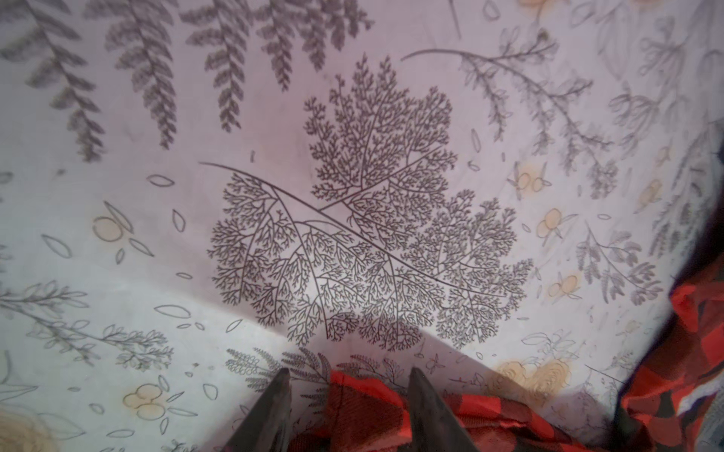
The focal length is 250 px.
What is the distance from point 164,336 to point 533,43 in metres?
0.171

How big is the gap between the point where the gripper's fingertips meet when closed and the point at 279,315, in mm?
36

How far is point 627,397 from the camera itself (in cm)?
20.8

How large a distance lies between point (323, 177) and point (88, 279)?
0.266 ft

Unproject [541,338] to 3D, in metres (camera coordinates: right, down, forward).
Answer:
(0.118, 0.061, 0.158)

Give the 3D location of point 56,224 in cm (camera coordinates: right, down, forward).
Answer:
(-8.7, -0.3, 7.4)

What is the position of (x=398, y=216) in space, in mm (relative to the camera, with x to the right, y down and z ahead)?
(18, -7, 103)

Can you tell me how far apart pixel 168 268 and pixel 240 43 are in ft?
0.231

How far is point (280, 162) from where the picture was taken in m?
0.085

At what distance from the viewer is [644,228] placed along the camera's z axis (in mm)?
150

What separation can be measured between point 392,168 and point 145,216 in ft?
0.275

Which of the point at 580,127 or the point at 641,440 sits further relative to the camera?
the point at 641,440

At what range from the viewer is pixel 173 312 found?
91 mm

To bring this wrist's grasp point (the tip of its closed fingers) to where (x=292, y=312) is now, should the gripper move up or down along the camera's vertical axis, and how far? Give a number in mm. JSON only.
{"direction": "up", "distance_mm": 21}

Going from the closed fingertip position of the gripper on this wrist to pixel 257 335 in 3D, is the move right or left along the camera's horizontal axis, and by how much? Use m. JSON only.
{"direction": "left", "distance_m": 0.038}

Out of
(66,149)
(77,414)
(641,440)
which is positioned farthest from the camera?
(641,440)

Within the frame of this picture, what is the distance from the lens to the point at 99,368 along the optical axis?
9.1 cm

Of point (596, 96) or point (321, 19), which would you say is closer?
point (321, 19)

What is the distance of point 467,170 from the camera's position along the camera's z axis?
0.105 metres

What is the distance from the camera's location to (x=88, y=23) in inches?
2.46

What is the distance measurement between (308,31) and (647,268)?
23.8cm

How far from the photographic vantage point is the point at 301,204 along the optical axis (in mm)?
91

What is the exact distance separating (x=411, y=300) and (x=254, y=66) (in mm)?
105

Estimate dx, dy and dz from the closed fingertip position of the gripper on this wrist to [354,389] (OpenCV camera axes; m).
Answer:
(0.002, 0.020, 0.030)

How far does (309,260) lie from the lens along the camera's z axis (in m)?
0.099

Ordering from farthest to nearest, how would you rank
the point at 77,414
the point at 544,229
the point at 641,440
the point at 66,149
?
1. the point at 641,440
2. the point at 544,229
3. the point at 77,414
4. the point at 66,149

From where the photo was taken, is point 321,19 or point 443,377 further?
point 443,377
